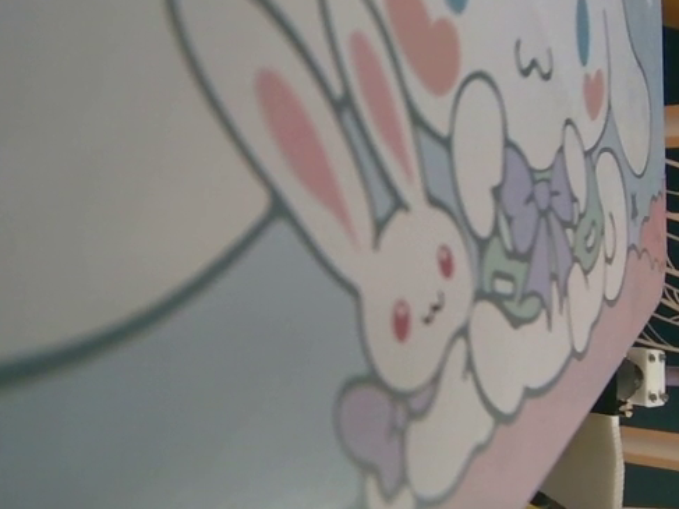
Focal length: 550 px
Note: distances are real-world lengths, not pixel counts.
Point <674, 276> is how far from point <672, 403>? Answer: I'd say 0.137 m.
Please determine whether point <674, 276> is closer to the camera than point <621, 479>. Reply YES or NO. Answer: NO
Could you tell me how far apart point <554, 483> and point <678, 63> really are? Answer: I'd say 0.529 m.
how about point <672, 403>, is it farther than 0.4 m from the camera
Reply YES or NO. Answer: YES
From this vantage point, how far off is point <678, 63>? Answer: 0.566 m, roughly.
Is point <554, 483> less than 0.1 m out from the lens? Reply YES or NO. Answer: NO
